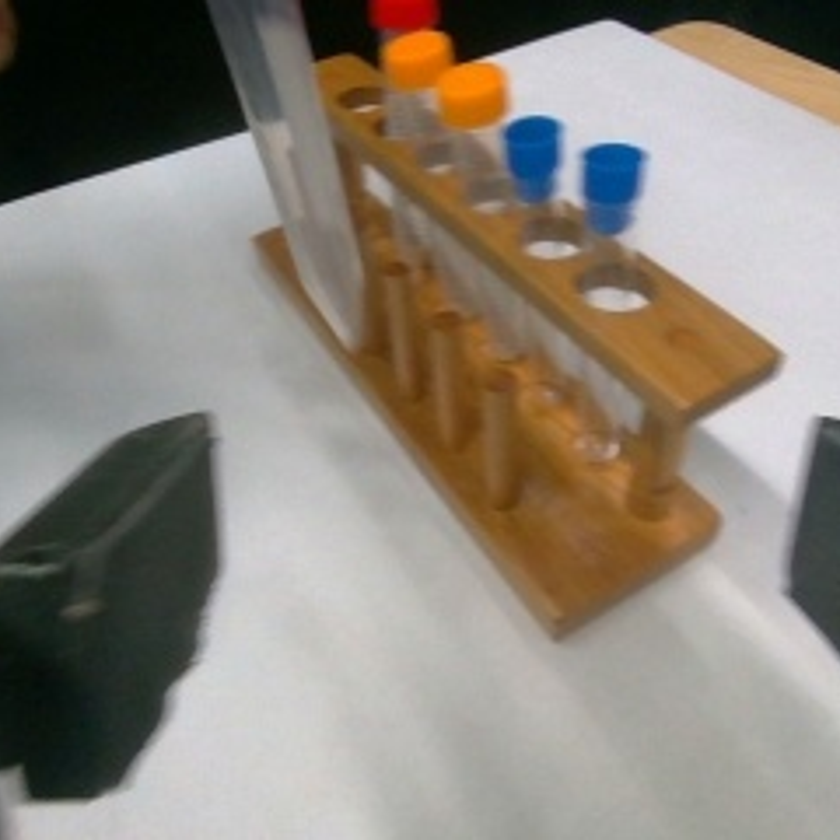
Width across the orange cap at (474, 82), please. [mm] 19
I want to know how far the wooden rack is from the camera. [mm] 244
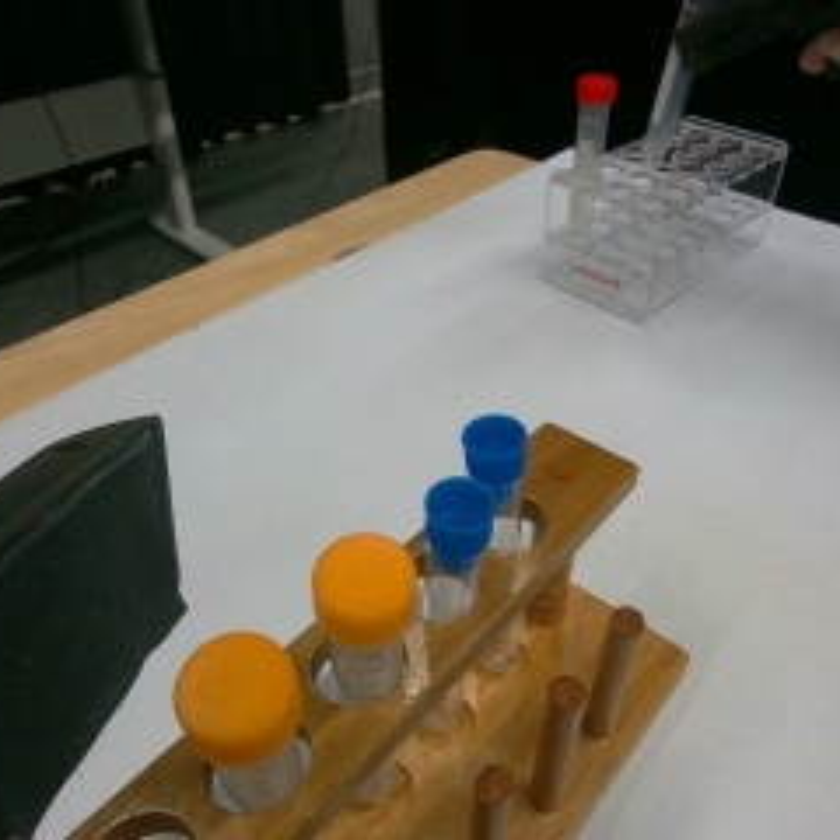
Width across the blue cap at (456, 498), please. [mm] 14
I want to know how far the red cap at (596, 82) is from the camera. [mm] 421
